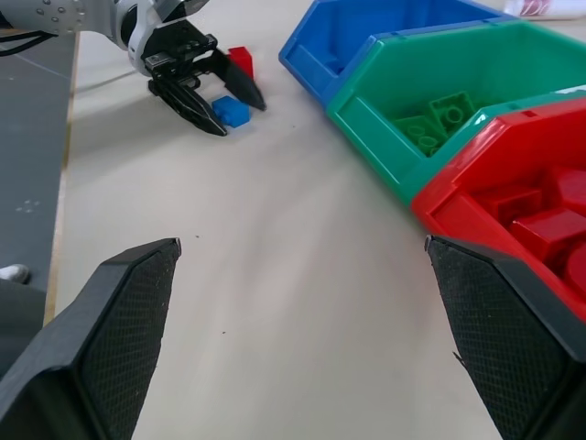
Work out how far the point at (157, 229) is from the camera's viewpoint.
[1] 245 mm
[2] 536 mm
[3] 1177 mm
[4] 2581 mm
[1] 245 mm
Range to the small red brick at pixel (240, 61)?
[1] 367 mm
[2] 682 mm
[1] 367 mm
Looking at this photo, what's the depth of the point at (215, 163)?
[1] 296 mm
[2] 455 mm
[1] 296 mm
More than 170 mm between the camera and the point at (171, 123)?
[1] No
[2] Yes
[2] Yes
Of the point at (563, 161) and the point at (85, 163), which one is farther from the camera?
[1] the point at (563, 161)
[2] the point at (85, 163)
[2] the point at (85, 163)
Which is at less depth: the point at (371, 272) or the point at (430, 124)?
[1] the point at (430, 124)
[2] the point at (371, 272)
[2] the point at (371, 272)
